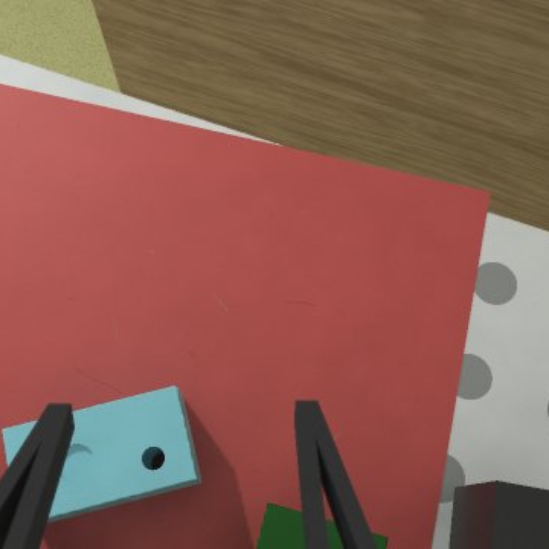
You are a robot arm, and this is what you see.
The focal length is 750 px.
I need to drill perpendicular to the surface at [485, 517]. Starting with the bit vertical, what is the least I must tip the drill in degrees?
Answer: 90
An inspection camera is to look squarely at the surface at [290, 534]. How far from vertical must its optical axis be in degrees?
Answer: 0
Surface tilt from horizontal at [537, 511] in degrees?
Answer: 0
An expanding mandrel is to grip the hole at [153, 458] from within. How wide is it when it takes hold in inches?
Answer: 0.5
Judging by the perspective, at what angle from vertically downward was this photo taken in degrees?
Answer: 18
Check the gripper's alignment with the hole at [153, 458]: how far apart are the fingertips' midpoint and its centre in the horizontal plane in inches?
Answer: 1.7
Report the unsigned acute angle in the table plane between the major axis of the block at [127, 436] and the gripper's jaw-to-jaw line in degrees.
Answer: 14
